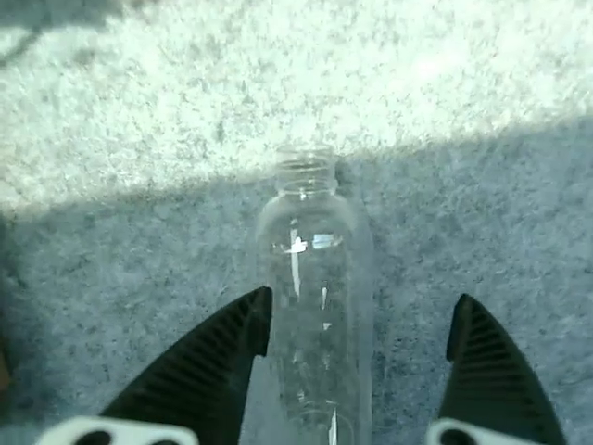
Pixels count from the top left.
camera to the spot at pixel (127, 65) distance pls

In camera coordinates, the spot at pixel (127, 65) has a depth of 14 centimetres.

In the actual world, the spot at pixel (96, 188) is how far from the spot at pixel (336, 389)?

A straight line from the spot at pixel (96, 188) to the spot at pixel (336, 389) would be 12 centimetres long.

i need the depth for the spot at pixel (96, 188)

The spot at pixel (96, 188) is at a depth of 15 centimetres.

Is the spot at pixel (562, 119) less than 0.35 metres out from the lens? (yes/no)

Yes

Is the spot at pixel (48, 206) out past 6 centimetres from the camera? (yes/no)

Yes

